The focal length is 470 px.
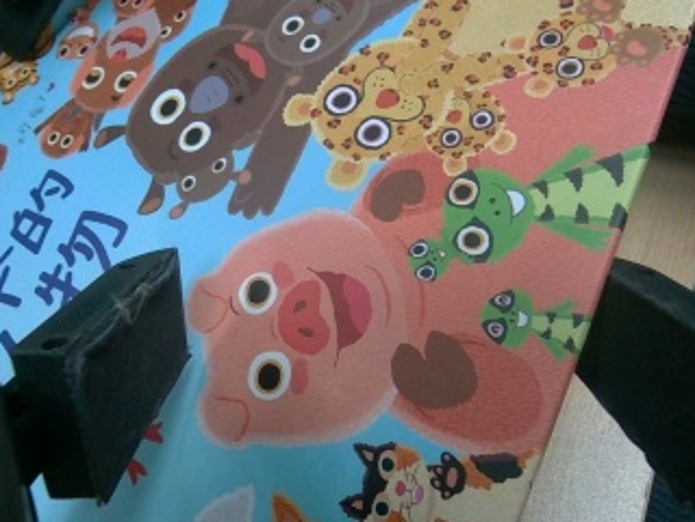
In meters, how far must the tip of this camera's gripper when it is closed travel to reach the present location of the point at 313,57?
0.059

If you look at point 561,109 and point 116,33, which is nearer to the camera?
point 561,109

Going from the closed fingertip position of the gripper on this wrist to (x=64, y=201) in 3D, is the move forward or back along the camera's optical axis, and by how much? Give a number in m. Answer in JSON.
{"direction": "forward", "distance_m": 0.023}

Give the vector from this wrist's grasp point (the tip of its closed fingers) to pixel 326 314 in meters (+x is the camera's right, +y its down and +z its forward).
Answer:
(-0.010, 0.002, -0.025)

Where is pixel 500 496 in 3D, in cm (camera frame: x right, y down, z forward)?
(2.3, 3.5, 7.1)

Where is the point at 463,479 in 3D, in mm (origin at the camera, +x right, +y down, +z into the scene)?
(18, 34, 74)

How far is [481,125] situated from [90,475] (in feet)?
0.289

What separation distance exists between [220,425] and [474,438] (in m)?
0.047

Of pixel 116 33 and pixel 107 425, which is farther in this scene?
pixel 116 33

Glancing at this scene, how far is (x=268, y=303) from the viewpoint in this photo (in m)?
0.094

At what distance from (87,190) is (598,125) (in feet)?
0.424

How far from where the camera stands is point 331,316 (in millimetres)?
89

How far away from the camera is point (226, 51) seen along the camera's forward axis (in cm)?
13.0

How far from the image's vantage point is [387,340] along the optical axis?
8.5 cm

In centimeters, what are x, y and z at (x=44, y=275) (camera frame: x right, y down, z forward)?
(-8.3, 0.4, 12.5)

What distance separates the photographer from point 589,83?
0.087 m

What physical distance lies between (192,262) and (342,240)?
3.5 centimetres

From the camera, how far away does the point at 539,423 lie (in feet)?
0.242

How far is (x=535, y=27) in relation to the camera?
94 mm

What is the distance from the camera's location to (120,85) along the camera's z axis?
0.484 feet

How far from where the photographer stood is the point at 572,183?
0.272 feet

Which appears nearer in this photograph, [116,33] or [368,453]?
[368,453]

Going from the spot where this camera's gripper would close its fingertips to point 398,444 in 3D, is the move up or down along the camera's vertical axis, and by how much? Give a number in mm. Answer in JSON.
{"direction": "down", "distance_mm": 23}

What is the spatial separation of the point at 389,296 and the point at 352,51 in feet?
0.197

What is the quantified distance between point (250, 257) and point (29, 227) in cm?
8.6
